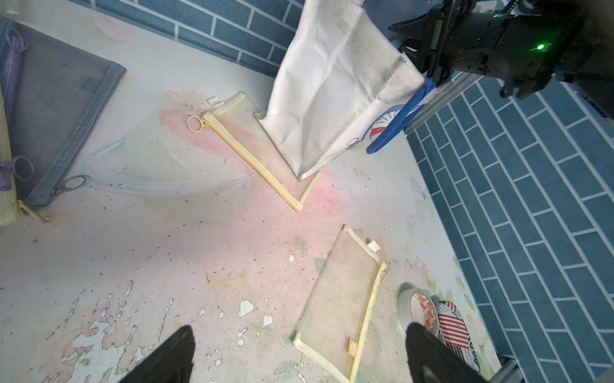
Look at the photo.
Could you tell me the side and height adjustment to line the gripper up with the bag at (331, 83) in cm? Leave out the unit. Use signs: + is right and up.
(4.7, 9.5)
Side offset from my fingertips to the yellow pouches at (339, 299) in cm? Leave out the unit. Positive means right.
6.8
How far ahead along the tool axis is the yellow pouches at (339, 299) from the TCP in cm? Leave out the unit.
20.0
How far is the bag at (331, 83) in front of your fingers, counting only the direction they point in cm? Leave out the unit.
30.4
